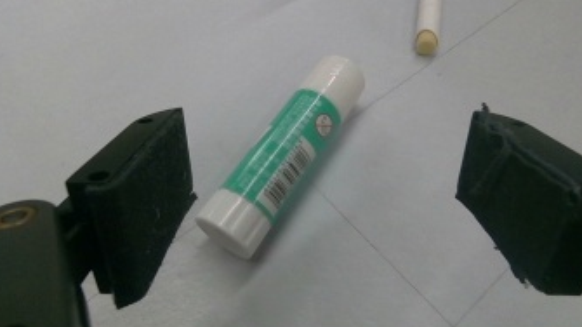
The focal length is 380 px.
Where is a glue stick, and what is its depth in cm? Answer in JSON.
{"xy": [237, 216], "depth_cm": 13.4}
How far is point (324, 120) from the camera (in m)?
0.158
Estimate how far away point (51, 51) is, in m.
0.220
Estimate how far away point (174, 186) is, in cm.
9.9
